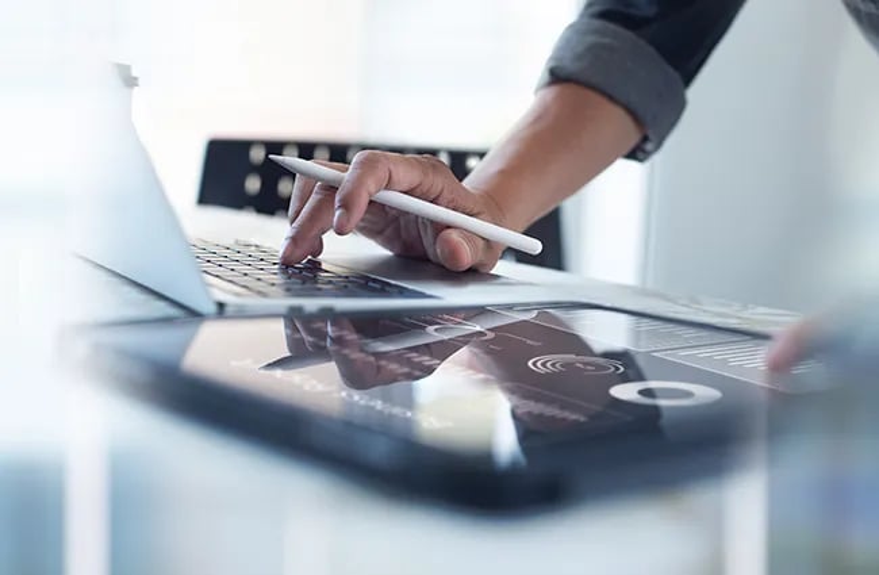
**Question:** closest to cam between the sleeve cuff and the laptop lid?
**Answer:** the laptop lid

**Question:** In this picture, how far from the camera is the tablet, in centimetres? Roughly is fine.
**Answer:** approximately 71 cm

**Question:** is the camera less than 200 cm away from the laptop keyboard
**Answer:** yes

**Question:** I'm trying to tell which is farther from the camera, the surface at (587,88) or the surface at (365,483).
**Answer:** the surface at (587,88)

**Question:** dist the laptop keyboard at (291,278) to the tablet at (464,394), in centimetres? Roughly is fine.
**Answer:** approximately 29 cm

**Question:** Estimate depth: the surface at (6,42). (Unit: centimetres) Roughly is fine.
**Answer:** approximately 166 cm

**Question:** Camera distance of the surface at (0,131), in centimetres? Roughly is fine.
**Answer:** approximately 156 cm

